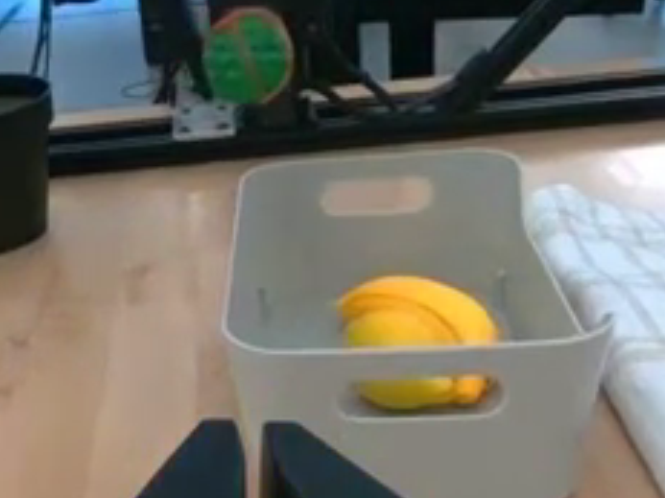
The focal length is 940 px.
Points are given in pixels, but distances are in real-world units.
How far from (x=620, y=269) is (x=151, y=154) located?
37.9 cm

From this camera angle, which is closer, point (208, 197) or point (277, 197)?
point (277, 197)

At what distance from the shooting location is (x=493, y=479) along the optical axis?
349 mm

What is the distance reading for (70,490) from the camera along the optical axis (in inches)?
15.02

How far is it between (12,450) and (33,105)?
266mm

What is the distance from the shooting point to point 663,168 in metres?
0.69

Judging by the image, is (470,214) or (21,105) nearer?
(470,214)

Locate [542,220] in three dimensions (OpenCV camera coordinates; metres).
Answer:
(0.114, -0.015, 0.553)

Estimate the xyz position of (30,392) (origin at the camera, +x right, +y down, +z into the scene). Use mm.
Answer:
(-152, 72, 450)

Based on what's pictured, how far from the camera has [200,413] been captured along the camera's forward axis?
0.43 m

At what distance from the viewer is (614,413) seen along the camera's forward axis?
42.4cm

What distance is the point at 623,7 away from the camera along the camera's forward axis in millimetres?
1065

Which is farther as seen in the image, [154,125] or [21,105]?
[154,125]

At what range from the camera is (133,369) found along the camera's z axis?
0.47m

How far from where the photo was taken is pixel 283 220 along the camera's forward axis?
1.599 feet

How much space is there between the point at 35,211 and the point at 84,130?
183mm

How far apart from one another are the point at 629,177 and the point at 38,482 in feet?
1.49

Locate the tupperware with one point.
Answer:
(413, 329)
